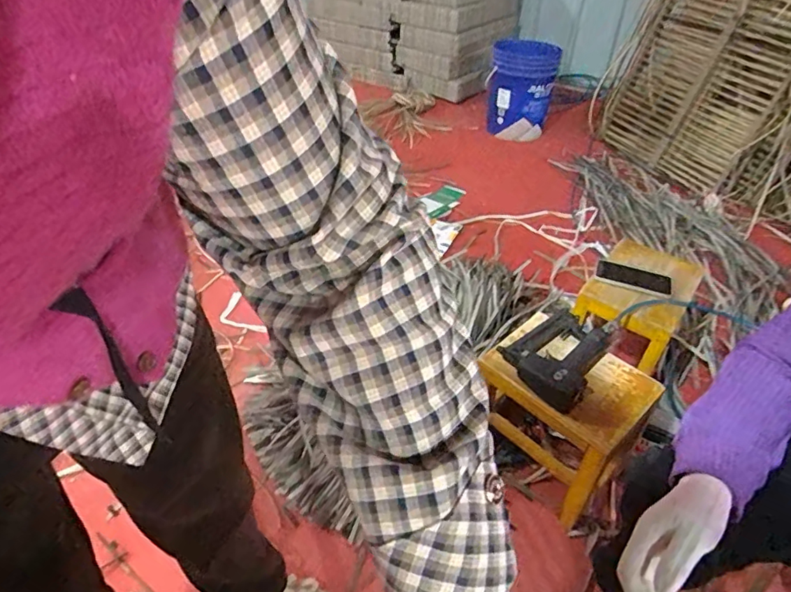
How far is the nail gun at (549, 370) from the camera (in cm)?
94.3
